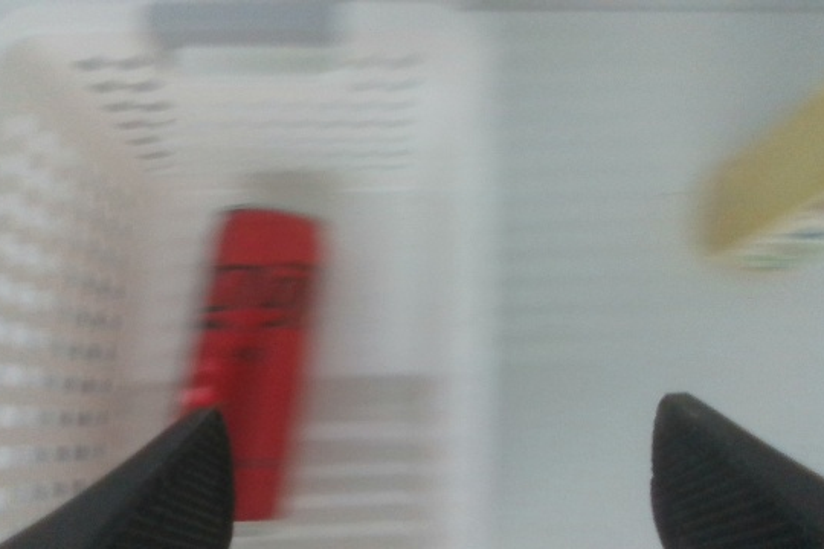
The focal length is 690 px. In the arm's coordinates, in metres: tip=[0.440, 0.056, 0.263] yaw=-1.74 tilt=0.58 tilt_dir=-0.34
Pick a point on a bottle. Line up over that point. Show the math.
Bottle: at (809, 189)
Spot straight below the gripper: (385, 431)
Gap right in the image ≈ 0.181 m
Gap up in the image ≈ 0.097 m
Image right, in the arm's axes = (cos(yaw), sin(yaw)) = (cos(-1.74), sin(-1.74)) = (-0.168, -0.986)
Image up, in the arm's axes = (-sin(yaw), cos(yaw)) = (0.986, -0.168)
Move = gap right · image right + gap up · image up = 0.181 · (-0.168, -0.986) + 0.097 · (0.986, -0.168) = (0.065, -0.195) m
Target = tip + move = (0.440, 0.056) + (0.065, -0.195) = (0.505, -0.139) m
Length of the move = √(0.065² + (-0.195)²) = 0.206 m
Lined up before the move (within 0.02 m)? 0.206 ≥ 0.02, so no
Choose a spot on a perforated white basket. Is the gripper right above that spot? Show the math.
Perforated white basket: at (318, 119)
Spot straight below the gripper: (385, 431)
Gap right in the image ≈ -0.029 m
Gap up in the image ≈ 0.136 m
Image right, in the arm's axes = (cos(yaw), sin(yaw)) = (cos(-1.74), sin(-1.74)) = (-0.168, -0.986)
Image up, in the arm's axes = (-sin(yaw), cos(yaw)) = (0.986, -0.168)
Move = gap right · image right + gap up · image up = -0.029 · (-0.168, -0.986) + 0.136 · (0.986, -0.168) = (0.139, 0.006) m
Target = tip + move = (0.440, 0.056) + (0.139, 0.006) = (0.579, 0.062) m
Length of the move = √(0.139² + 0.006²) = 0.139 m
Lined up (within 0.02 m)? 0.139 ≥ 0.02, so no
